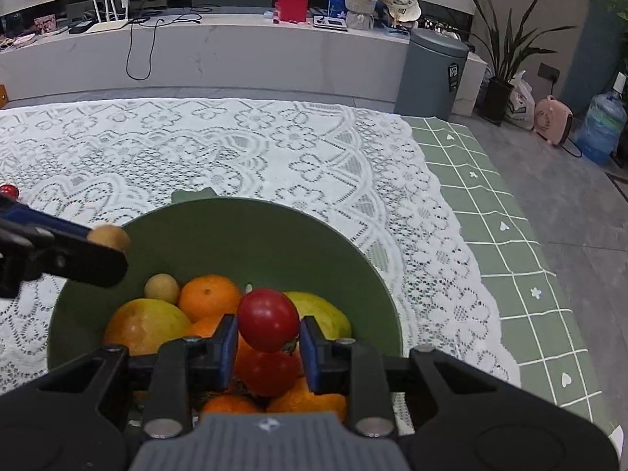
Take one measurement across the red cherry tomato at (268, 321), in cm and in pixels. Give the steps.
Actual span ≈ 2.7 cm
Opposite edges: (268, 288), (268, 351)
Apparent span = 351 - 288 = 63 px
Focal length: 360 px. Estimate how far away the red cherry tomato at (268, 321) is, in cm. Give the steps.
Depth = focal length · actual span / apparent span = 360 · 2.7 / 63 = 15.4 cm
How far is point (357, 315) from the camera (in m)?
0.22
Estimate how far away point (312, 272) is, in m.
0.25
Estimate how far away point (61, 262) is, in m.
0.12
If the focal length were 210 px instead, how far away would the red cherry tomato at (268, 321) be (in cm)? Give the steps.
Depth = focal length · actual span / apparent span = 210 · 2.7 / 63 = 9.0 cm
